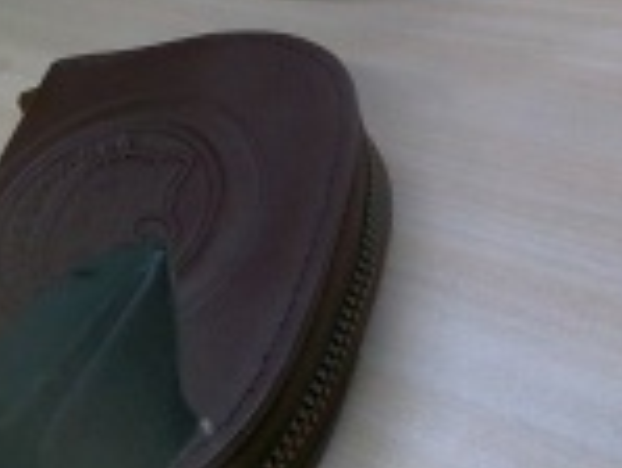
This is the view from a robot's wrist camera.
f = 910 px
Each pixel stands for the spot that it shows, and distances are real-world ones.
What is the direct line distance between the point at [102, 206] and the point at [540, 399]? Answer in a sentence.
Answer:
The straight-line distance between the point at [102, 206] and the point at [540, 399] is 9.0 centimetres.
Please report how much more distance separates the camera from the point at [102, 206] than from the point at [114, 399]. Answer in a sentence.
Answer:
The point at [102, 206] is more remote from the camera than the point at [114, 399] by 9.7 centimetres.
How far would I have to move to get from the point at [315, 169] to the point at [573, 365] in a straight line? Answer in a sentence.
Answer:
A straight line from the point at [315, 169] to the point at [573, 365] would be 5.8 centimetres long.
